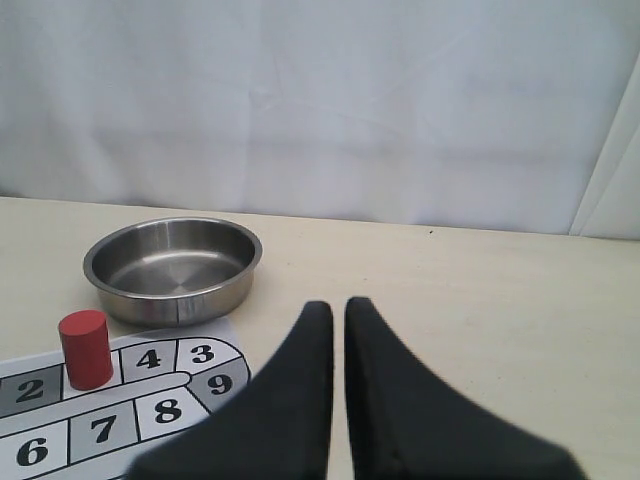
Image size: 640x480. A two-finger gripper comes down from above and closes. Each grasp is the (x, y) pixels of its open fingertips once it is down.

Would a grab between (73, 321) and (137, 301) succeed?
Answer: Yes

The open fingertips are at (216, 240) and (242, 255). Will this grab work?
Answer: No

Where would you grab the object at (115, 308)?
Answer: [[226, 266], [274, 261]]

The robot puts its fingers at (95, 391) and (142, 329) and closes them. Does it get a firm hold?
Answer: No

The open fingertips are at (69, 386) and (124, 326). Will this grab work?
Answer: Yes

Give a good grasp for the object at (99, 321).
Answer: [[48, 362], [124, 342]]

